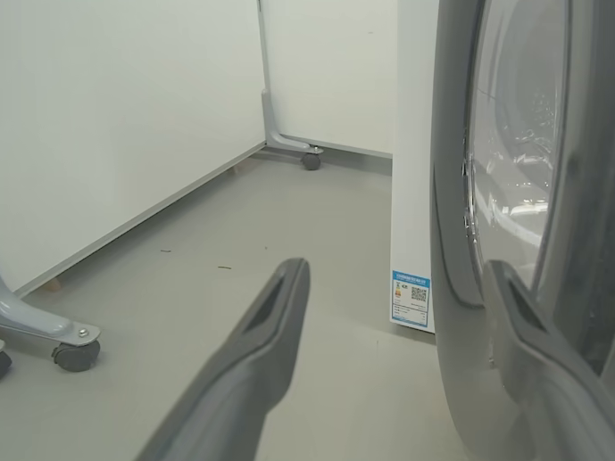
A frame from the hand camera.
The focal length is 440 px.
**I need to know: is point 63,25 nearer the camera than point 344,178 is?**
Yes

**I want to know how far point 15,57 is from the camera. Use mm.**
Measured from the camera, point 15,57 is 771 mm away.

**Tell me how far into the scene point 154,207 sits, measured from the camera. Use mm.**
From the viewpoint of this photo, point 154,207 is 1063 mm away.

**Tell me the distance between the camera and point 63,360. Use mm.**
Point 63,360 sits 641 mm from the camera.

